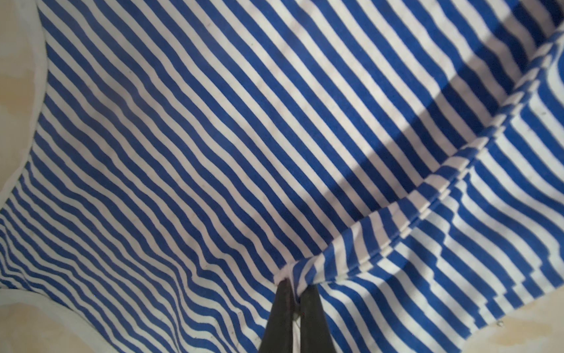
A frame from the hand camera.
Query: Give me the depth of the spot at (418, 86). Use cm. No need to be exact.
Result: 10 centimetres
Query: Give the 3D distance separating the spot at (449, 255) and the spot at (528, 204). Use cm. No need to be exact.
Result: 4 centimetres
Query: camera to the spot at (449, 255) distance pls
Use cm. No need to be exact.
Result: 11 centimetres
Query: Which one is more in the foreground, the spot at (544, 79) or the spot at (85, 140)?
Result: the spot at (544, 79)
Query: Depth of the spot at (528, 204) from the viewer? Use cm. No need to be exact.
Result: 10 centimetres
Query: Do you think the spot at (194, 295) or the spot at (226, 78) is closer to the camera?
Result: the spot at (226, 78)
